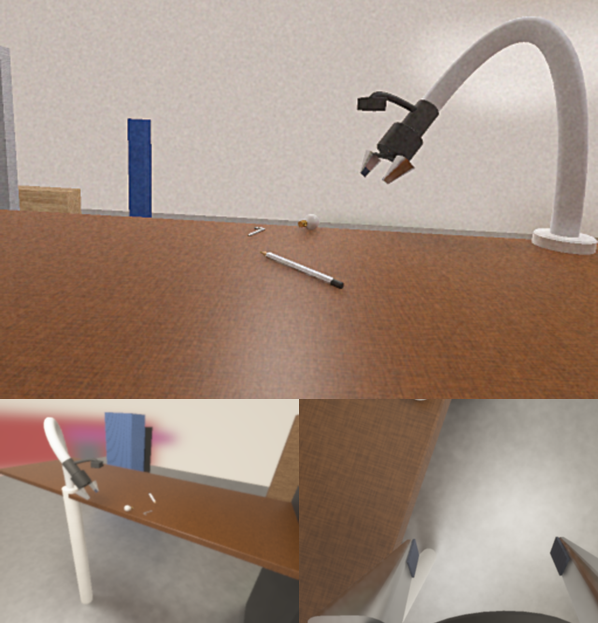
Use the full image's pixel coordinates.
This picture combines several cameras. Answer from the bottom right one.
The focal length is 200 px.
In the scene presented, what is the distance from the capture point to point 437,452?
1148 millimetres

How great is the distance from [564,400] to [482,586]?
1.16m

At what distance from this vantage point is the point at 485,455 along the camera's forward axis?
1.13 metres

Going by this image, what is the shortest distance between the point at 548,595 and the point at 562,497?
0.57 m

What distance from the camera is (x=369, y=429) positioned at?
211 millimetres

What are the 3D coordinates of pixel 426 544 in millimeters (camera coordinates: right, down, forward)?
(-120, 190, 1158)

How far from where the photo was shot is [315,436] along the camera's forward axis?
21.5 centimetres

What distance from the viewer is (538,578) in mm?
1111

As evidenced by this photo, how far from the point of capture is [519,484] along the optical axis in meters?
1.11

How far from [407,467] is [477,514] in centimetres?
95.2

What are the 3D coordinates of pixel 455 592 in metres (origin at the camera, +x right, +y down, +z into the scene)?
(0.043, 0.471, 1.148)

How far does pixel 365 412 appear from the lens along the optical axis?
8.31 inches

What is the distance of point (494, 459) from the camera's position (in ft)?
3.69

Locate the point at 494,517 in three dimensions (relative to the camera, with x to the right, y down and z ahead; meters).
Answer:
(0.267, 0.038, 1.127)

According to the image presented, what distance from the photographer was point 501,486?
3.682ft
